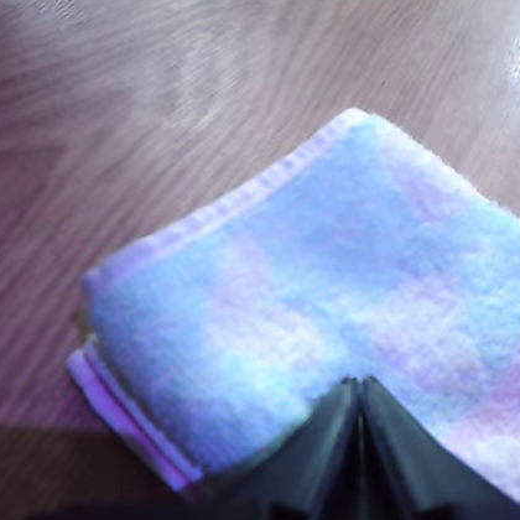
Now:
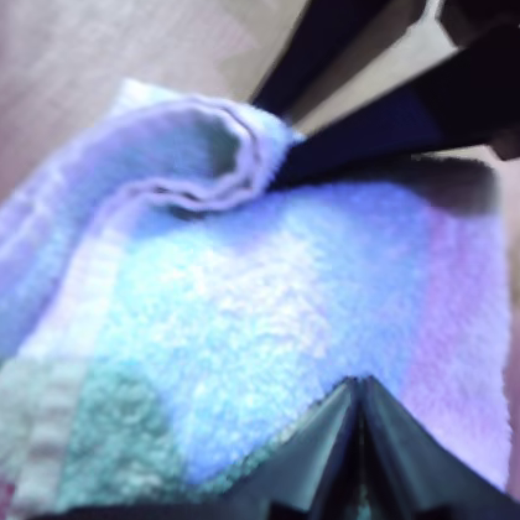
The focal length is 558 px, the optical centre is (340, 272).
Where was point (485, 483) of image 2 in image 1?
on the gripper
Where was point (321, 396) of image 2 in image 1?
moved
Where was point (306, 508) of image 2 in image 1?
on the gripper
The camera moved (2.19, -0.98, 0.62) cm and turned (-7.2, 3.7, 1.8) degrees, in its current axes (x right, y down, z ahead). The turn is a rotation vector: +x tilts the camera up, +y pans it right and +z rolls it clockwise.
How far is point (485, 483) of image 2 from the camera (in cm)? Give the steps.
In image 1: it moves with the camera, so can't triangulate
Depth by eye ≈ 8.5 cm
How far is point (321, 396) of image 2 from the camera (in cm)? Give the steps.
In image 1: it moved, so can't triangulate
Depth by eye ≈ 12.2 cm
